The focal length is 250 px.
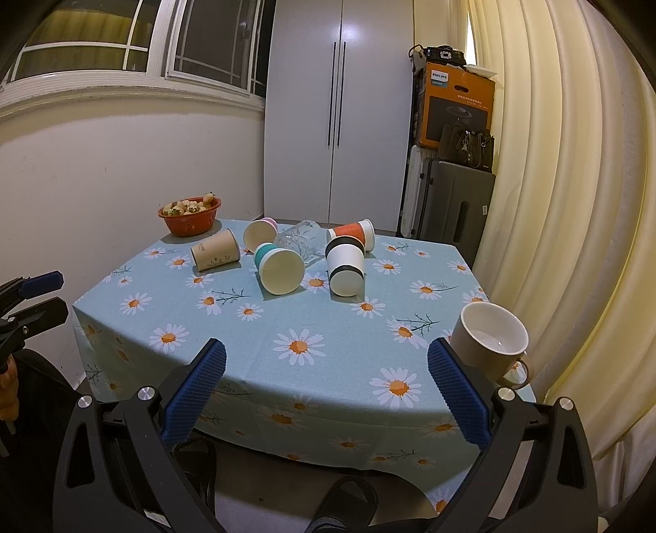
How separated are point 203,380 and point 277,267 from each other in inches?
12.06

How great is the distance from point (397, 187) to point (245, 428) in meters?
1.666

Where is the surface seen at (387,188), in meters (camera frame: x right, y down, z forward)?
(0.435, -0.583, 1.642)

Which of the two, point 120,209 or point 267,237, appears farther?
point 120,209

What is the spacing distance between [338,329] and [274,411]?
0.143m

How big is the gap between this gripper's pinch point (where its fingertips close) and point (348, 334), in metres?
0.213

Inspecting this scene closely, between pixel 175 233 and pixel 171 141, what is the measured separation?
54.5cm

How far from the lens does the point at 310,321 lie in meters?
0.355

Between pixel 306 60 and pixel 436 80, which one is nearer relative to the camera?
pixel 436 80

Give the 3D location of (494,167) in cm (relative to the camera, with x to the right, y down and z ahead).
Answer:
(91.4, -56.5, 104.2)

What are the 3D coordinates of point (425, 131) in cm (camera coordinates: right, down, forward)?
(56.8, -79.2, 117.6)

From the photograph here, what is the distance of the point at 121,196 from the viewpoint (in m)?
0.627

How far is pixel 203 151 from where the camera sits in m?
1.049

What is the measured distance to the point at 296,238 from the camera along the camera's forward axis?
475 mm

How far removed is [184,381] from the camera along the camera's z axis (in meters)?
0.075

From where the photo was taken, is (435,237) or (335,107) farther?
(335,107)

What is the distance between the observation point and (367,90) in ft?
4.356

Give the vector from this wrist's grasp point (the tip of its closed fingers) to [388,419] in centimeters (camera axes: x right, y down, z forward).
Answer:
(7.0, 12.5, 10.8)

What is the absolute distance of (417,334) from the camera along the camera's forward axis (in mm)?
336

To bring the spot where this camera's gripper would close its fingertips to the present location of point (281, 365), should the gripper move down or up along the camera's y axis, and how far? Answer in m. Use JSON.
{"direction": "down", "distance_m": 0.073}

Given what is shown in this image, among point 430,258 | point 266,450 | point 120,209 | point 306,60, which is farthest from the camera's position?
point 306,60

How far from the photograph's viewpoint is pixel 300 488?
1.417ft

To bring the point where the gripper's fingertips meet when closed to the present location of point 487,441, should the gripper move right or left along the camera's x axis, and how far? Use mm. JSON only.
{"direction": "right", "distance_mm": 48}

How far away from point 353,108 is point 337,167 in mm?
439

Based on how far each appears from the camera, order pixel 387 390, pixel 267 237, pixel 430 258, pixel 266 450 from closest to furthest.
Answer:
1. pixel 387 390
2. pixel 266 450
3. pixel 267 237
4. pixel 430 258

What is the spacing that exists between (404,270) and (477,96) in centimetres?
130.6

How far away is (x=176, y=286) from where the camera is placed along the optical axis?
1.322 ft
